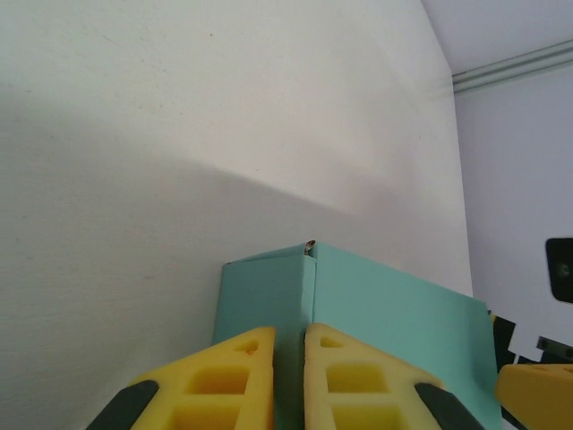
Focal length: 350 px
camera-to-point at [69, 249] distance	84 mm
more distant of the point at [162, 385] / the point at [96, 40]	the point at [96, 40]
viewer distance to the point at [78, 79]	90 mm
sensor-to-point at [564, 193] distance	613 mm
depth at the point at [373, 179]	263 mm
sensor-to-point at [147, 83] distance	107 mm
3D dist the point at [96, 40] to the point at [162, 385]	90 mm
